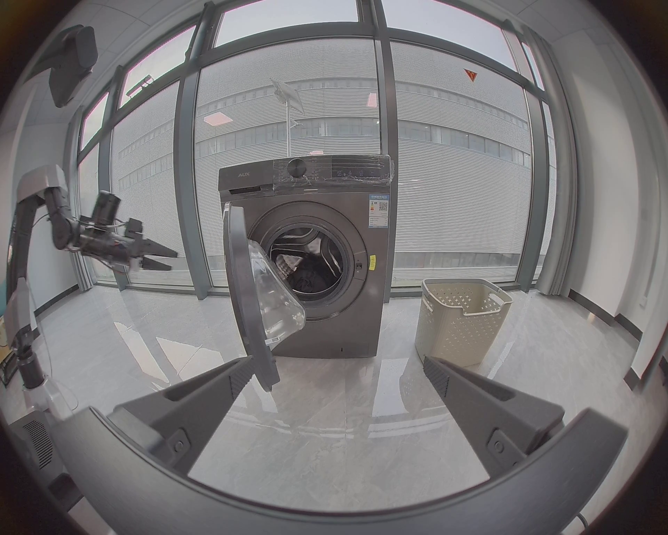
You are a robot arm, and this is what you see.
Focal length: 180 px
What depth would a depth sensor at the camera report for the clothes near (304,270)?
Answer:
~71.5 centimetres.
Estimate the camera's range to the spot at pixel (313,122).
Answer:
~98.6 centimetres.
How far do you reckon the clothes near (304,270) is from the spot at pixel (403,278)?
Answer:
~88.3 centimetres.
